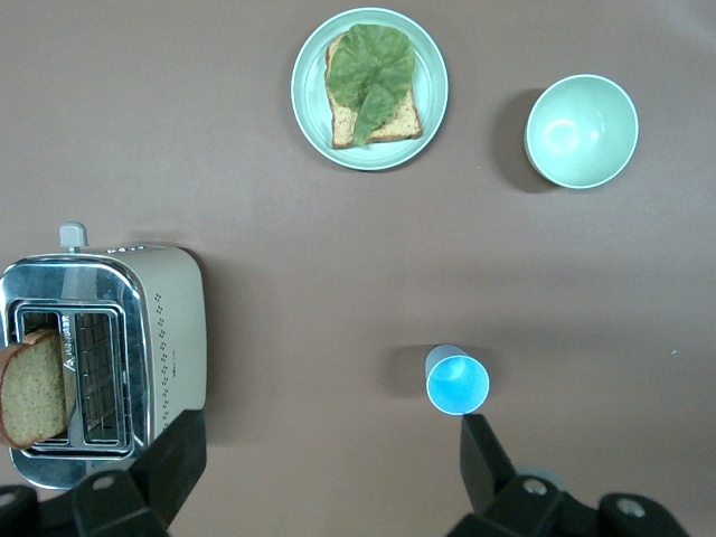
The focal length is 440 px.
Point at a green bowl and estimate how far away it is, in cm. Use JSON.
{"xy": [583, 123], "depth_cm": 55.8}
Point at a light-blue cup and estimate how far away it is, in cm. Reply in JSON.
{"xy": [455, 379], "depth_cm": 58.6}
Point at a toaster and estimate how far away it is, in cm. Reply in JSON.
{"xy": [125, 304], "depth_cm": 42.8}
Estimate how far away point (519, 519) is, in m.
0.094
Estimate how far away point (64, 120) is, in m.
0.577
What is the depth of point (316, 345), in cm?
61.3
